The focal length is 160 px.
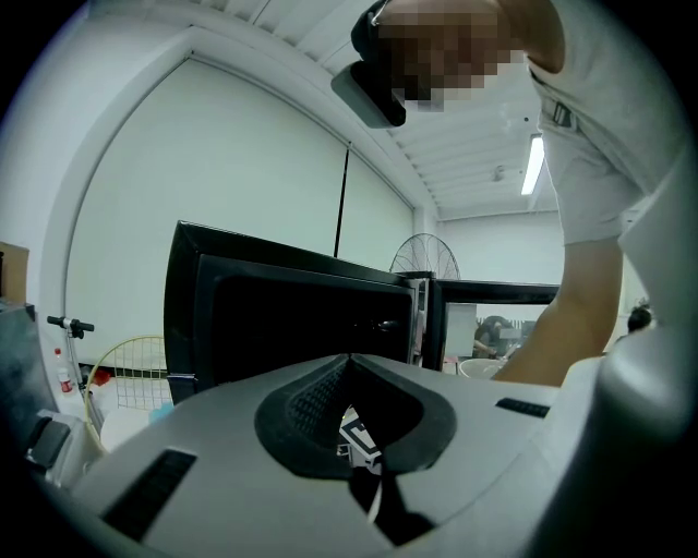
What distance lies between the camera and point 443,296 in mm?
258

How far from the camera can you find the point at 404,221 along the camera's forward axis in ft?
8.31

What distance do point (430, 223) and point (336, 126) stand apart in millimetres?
2447

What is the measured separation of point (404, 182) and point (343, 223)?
142.5 cm

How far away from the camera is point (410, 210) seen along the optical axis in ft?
9.02

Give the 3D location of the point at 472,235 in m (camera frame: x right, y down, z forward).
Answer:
(2.608, -0.885, 2.939)

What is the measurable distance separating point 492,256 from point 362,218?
286.2 centimetres

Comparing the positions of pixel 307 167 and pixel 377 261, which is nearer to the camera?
pixel 307 167

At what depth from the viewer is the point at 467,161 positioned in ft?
5.87

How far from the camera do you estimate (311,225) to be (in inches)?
49.27

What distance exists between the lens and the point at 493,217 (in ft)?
8.71

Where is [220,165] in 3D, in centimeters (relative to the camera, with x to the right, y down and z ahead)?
(-77.7, -68.5, 72.8)

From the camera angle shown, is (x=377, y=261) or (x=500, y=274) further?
(x=500, y=274)

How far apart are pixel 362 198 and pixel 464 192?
226.5cm

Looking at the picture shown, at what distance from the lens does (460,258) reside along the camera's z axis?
306.5 cm

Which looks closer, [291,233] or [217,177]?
[217,177]

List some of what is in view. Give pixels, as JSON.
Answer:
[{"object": "black fridge", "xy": [284, 315]}, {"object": "fan", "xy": [425, 255]}]

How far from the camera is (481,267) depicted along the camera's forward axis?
2.78m
